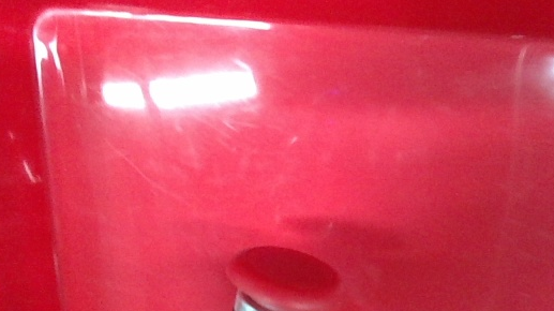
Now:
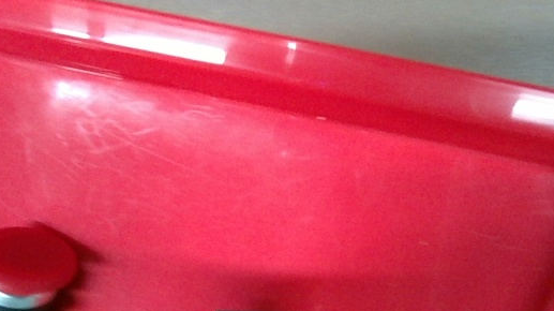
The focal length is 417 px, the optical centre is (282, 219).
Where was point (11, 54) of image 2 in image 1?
[160, 11]
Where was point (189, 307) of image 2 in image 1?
[355, 274]
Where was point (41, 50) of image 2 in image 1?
out of view
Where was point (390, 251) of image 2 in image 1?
out of view
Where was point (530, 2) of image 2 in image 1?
out of view
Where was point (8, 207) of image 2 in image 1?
[153, 184]
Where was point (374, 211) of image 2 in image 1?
out of view
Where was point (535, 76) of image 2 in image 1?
out of view
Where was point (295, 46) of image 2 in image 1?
out of view
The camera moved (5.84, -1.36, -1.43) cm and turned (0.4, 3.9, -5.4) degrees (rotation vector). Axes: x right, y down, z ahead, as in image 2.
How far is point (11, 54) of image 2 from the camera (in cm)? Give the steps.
Match in image 1: (160, 11)
Lens distortion: small
Corrected for the turn = (160, 11) rotated by (-0.4, -3.9, 5.4) degrees = (150, -2)
Shift in x = 150 − 11 = 139 px
Pixels from centre = 150 − 282 = -132 px
Depth = (focal length × move right − pixels from centre × move ahead) ÷ shift = (417 × 5.84 − (-132) × (-1.43)) ÷ 139 = (2435.28 − 188.76) ÷ 139 = 2246.52 ÷ 139 = 16.2 cm
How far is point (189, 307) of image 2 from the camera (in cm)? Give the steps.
Match in image 1: (355, 274)
Lens distortion: small
Corrected for the turn = (355, 274) rotated by (-0.4, -3.9, 5.4) degrees = (321, 282)
Shift in x = 321 − 189 = 132 px
Pixels from centre = 321 − 282 = 39 px
Depth = (focal length × move right − pixels from centre × move ahead) ÷ shift = (417 × 5.84 − 39 × (-1.43)) ÷ 132 = (2435.28 − (-55.77)) ÷ 132 = 2491.05 ÷ 132 = 18.9 cm
